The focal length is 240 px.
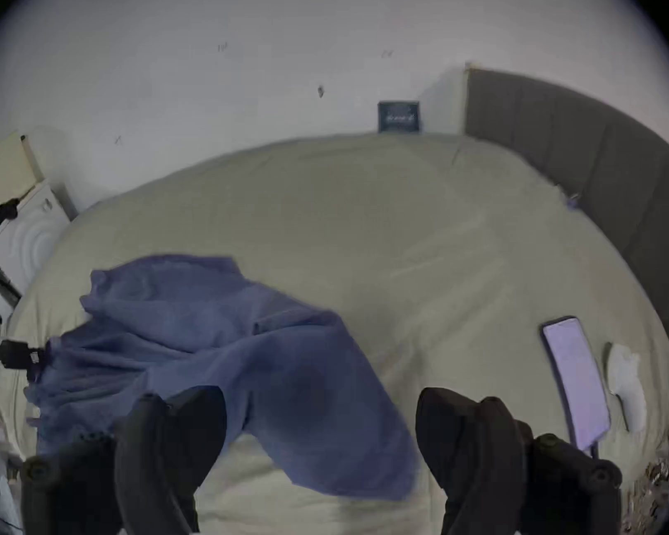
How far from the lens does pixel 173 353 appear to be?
0.22m

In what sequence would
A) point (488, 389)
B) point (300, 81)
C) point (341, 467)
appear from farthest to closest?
point (300, 81)
point (488, 389)
point (341, 467)

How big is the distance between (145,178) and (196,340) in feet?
3.73

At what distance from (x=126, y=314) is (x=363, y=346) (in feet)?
1.07

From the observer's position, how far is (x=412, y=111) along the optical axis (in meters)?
0.82

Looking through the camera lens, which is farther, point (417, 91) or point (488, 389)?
point (417, 91)

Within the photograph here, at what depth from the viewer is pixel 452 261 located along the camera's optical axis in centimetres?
28.1

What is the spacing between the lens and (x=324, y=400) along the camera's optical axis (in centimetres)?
17.3

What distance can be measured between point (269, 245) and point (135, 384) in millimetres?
269

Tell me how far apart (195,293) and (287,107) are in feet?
2.77

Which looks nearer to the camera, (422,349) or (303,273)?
(422,349)

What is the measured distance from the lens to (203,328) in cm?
22.7

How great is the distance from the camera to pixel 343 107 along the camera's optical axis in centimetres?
80.5

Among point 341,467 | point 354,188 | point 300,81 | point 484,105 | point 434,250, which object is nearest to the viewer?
point 341,467

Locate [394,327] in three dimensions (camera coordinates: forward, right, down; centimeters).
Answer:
(22.8, 6.1, 6.1)

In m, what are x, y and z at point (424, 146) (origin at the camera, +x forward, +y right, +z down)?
(0.606, 0.265, -0.356)

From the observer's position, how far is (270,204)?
42.7cm

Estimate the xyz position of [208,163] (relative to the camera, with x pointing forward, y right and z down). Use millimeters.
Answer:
(766, -474, -407)

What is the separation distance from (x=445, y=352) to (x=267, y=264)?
0.24m

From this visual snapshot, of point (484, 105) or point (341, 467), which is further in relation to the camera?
point (484, 105)

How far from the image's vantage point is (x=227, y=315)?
0.772ft

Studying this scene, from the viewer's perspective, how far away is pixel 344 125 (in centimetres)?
85.4

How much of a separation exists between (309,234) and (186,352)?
232 millimetres
